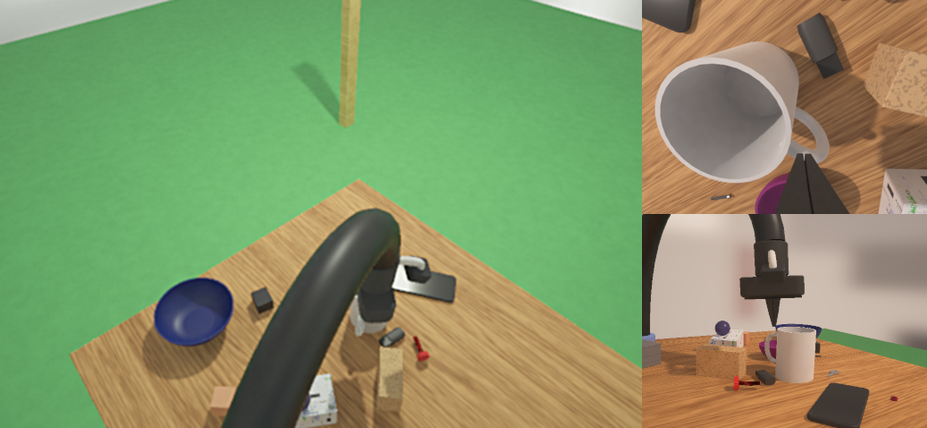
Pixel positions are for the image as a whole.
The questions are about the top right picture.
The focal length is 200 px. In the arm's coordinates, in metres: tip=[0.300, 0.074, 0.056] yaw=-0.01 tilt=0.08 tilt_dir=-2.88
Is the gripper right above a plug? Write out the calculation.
Plug: at (820, 45)
Where the gripper would land: (805, 98)
Error right in the picture: about 0.009 m
Error up in the picture: about 0.054 m
Picture right, in the arm's axes = (cos(yaw), sin(yaw)) = (cos(-0.01), sin(-0.01)) = (1.000, -0.010)
Picture up, in the arm's axes = (-sin(yaw), cos(yaw)) = (0.010, 1.000)
Move = error right * picture right + error up * picture up = 0.009 * (1.000, -0.010) + 0.054 * (0.010, 1.000) = (0.010, 0.054) m
New position = tip + move = (0.300, 0.074) + (0.010, 0.054) = (0.310, 0.128) m
Distance to move = sqrt(0.010^2 + 0.054^2) = 0.055 m
Lined up (within 0.02 m)? 0.055 >= 0.02, so no
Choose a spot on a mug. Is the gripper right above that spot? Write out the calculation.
Mug: at (735, 113)
Where the gripper would land: (805, 98)
Error right in the picture: about -0.070 m
Error up in the picture: about -0.014 m
Picture right, in the arm's axes = (cos(yaw), sin(yaw)) = (cos(-0.01), sin(-0.01)) = (1.000, -0.010)
Picture up, in the arm's axes = (-sin(yaw), cos(yaw)) = (0.010, 1.000)
Move = error right * picture right + error up * picture up = -0.070 * (1.000, -0.010) + (-0.014) * (0.010, 1.000) = (-0.070, -0.013) m
New position = tip + move = (0.300, 0.074) + (-0.070, -0.013) = (0.230, 0.061) m
Distance to move = sqrt((-0.070)^2 + (-0.013)^2) = 0.071 m
Lined up (within 0.02 m)? 0.071 >= 0.02, so no
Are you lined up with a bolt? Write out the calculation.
Bolt: at (721, 197)
Where the gripper would land: (805, 98)
Error right in the picture: about -0.106 m
Error up in the picture: about -0.145 m
Picture right, in the arm's axes = (cos(yaw), sin(yaw)) = (cos(-0.01), sin(-0.01)) = (1.000, -0.010)
Picture up, in the arm's axes = (-sin(yaw), cos(yaw)) = (0.010, 1.000)
Move = error right * picture right + error up * picture up = -0.106 * (1.000, -0.010) + (-0.145) * (0.010, 1.000) = (-0.107, -0.144) m
New position = tip + move = (0.300, 0.074) + (-0.107, -0.144) = (0.193, -0.070) m
Distance to move = sqrt((-0.107)^2 + (-0.144)^2) = 0.179 m
Lined up (within 0.02 m)? 0.179 >= 0.02, so no
